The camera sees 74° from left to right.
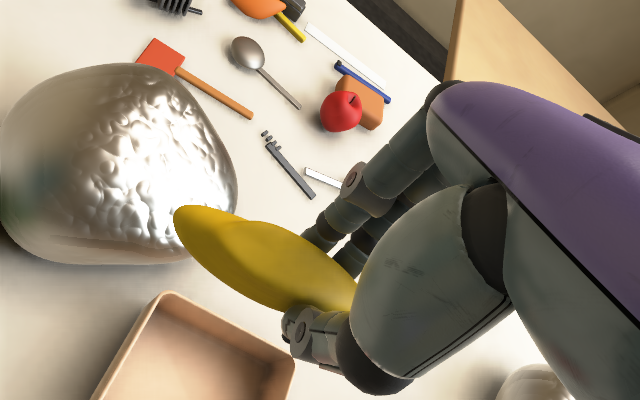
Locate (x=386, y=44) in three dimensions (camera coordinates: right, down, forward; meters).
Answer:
(0.119, -0.279, 0.759)

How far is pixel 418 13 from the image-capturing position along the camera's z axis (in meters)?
2.606

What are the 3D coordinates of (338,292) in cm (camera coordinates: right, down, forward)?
(0.7, 3.6, 16.4)

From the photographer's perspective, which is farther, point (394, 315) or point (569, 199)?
point (394, 315)

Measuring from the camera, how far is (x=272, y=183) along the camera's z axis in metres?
0.485

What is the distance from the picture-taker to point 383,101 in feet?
2.056

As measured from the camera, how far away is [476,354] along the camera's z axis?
55.7 cm

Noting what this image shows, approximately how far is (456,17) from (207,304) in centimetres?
119.3

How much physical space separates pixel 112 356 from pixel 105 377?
30mm

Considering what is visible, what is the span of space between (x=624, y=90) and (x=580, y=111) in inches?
60.61

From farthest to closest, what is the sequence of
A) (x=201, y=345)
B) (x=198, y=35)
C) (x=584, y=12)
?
(x=584, y=12) → (x=198, y=35) → (x=201, y=345)

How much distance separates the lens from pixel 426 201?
0.294 ft

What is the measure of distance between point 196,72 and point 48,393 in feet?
1.137

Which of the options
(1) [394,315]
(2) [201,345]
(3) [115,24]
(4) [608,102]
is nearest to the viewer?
(1) [394,315]

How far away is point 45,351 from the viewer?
1.004 feet

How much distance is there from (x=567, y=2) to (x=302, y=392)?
2700 mm

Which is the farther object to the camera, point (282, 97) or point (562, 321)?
point (282, 97)

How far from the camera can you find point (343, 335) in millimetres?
109

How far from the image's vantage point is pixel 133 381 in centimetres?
32.6

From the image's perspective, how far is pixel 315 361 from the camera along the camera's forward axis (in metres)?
0.135

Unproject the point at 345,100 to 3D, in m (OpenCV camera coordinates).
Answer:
(0.032, -0.125, 0.533)

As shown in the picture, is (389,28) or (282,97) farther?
(389,28)

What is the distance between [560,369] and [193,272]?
0.364 metres
